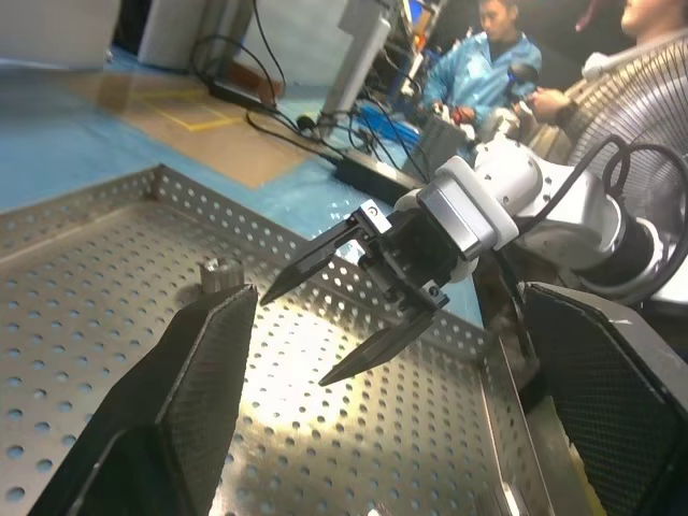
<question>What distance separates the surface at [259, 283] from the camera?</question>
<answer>The depth is 38.8 cm.</answer>
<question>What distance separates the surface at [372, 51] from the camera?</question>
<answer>The depth is 87.4 cm.</answer>
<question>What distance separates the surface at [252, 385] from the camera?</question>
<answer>The depth is 28.1 cm.</answer>
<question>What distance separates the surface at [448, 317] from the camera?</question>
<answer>The depth is 42.5 cm.</answer>
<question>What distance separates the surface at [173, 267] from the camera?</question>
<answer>The depth is 35.2 cm.</answer>
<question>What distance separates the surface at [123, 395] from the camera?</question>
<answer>The depth is 6.2 cm.</answer>
